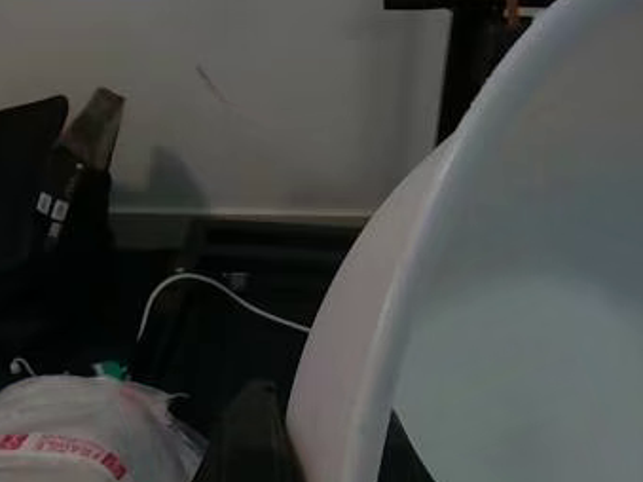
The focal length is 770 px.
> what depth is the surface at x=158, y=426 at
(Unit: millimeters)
832 mm
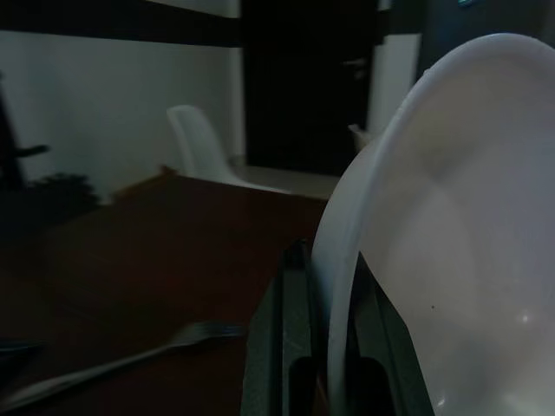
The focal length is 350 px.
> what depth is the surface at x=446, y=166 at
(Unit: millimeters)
127 mm
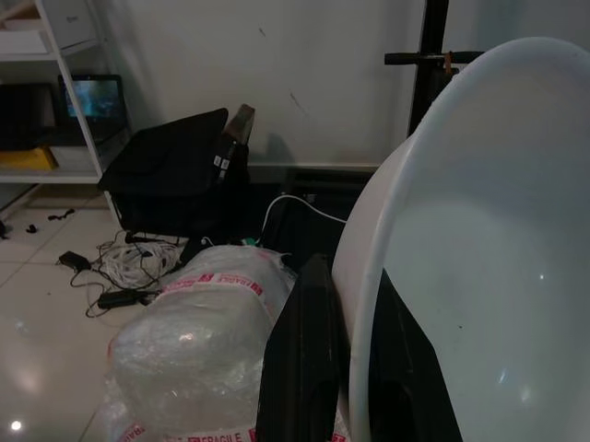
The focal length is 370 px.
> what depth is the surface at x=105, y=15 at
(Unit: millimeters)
1186 mm
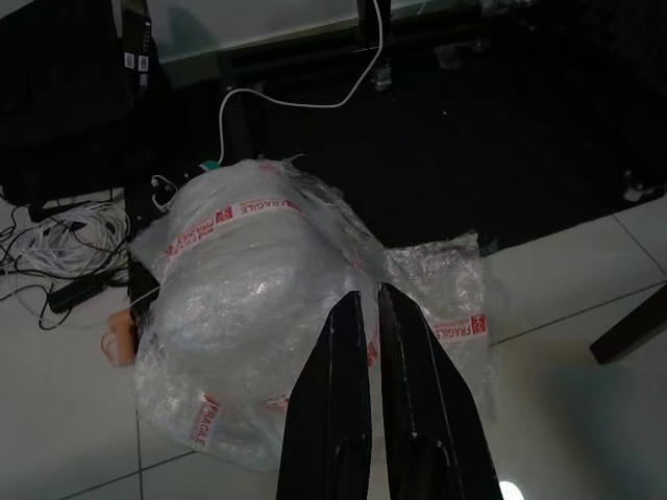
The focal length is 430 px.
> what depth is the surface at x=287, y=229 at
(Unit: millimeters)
609 mm
